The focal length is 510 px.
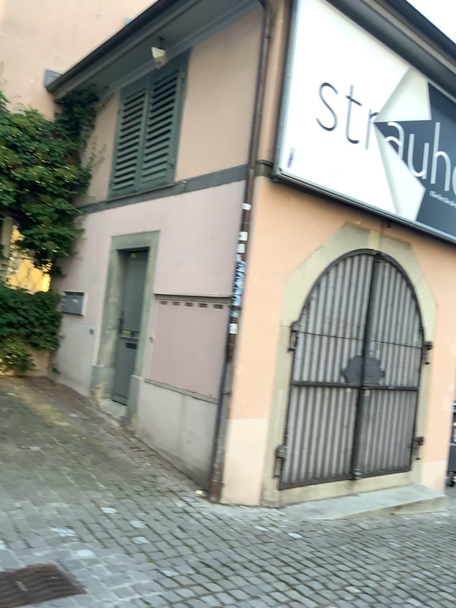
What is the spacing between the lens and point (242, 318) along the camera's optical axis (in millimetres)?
4516

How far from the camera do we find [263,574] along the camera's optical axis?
10.2 feet

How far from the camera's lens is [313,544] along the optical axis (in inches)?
152

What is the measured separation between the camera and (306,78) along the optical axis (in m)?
4.61

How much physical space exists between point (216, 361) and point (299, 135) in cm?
218

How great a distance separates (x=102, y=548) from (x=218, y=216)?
2.93 metres

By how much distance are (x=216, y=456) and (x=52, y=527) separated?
159 centimetres

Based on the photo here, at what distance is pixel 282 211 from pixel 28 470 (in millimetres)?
3125

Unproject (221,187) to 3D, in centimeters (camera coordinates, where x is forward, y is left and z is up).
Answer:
(479, 6, 104)

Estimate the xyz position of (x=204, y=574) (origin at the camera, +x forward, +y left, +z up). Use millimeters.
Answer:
(2945, 133, -1616)

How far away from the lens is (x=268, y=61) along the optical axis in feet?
15.0

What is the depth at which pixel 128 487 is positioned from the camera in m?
4.14

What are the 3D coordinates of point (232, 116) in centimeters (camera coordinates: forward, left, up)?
(495, -5, 177)

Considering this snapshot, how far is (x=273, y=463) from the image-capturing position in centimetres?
497

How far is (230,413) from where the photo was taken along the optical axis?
4.46 metres

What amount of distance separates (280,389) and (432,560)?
1.88m

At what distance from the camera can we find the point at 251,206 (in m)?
4.55
